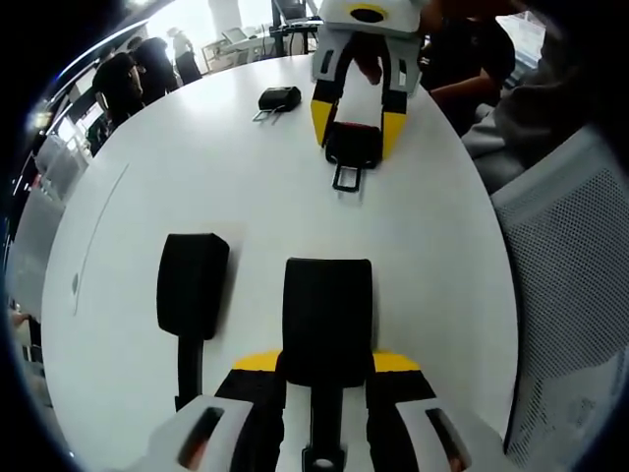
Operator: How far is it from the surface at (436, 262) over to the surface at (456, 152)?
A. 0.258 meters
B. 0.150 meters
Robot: B. 0.150 meters
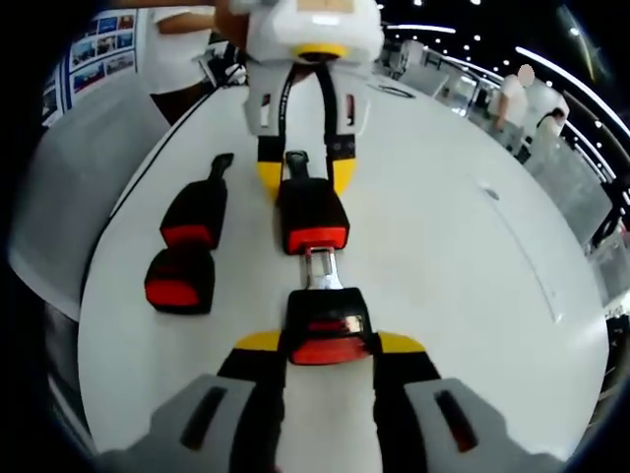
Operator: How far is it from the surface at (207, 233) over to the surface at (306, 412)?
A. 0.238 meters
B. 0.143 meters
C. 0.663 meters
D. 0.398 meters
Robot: B. 0.143 meters
